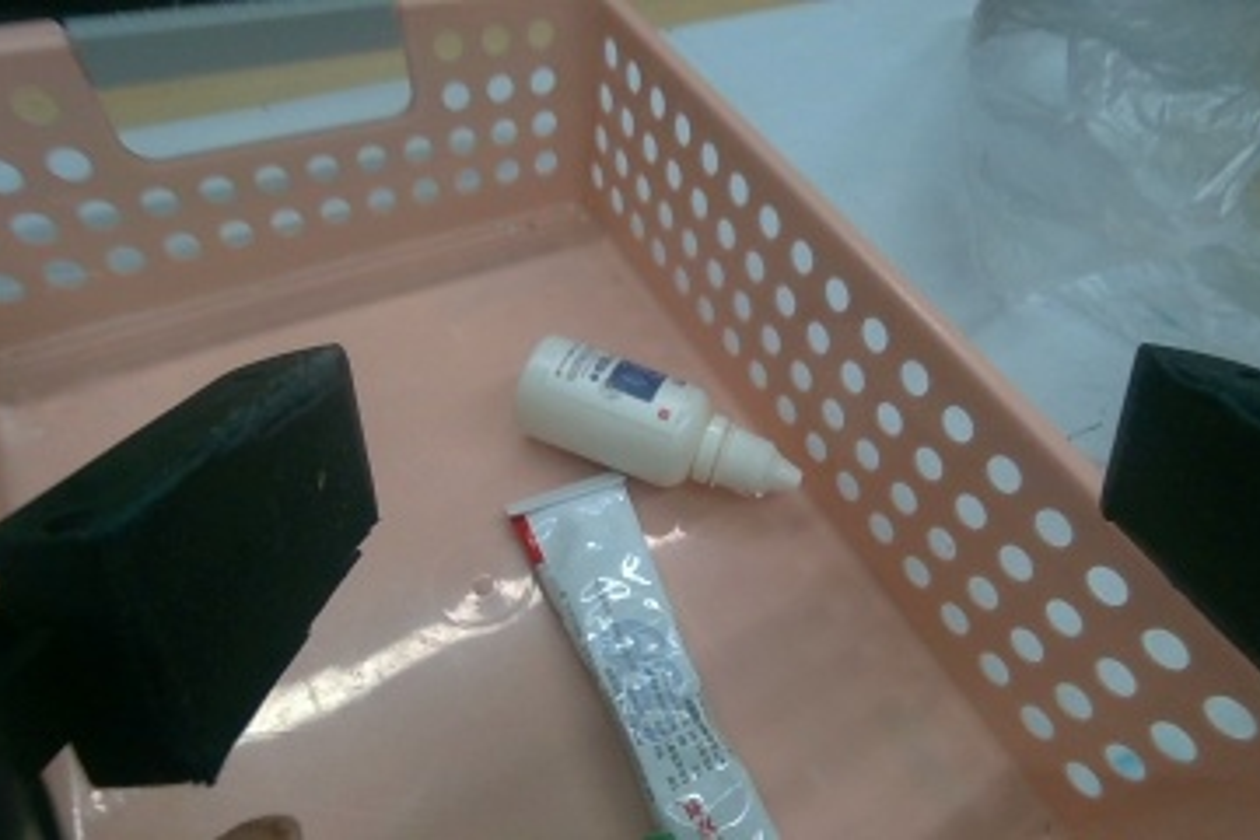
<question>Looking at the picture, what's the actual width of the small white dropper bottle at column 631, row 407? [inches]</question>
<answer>around 1.2 in</answer>
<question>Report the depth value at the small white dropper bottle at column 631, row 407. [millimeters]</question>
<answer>around 206 mm</answer>
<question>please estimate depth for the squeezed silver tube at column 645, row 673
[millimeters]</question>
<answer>around 184 mm</answer>
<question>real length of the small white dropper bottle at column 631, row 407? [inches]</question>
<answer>around 3.2 in</answer>
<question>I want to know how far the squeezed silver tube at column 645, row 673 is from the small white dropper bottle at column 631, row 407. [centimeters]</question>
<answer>around 6.9 cm</answer>
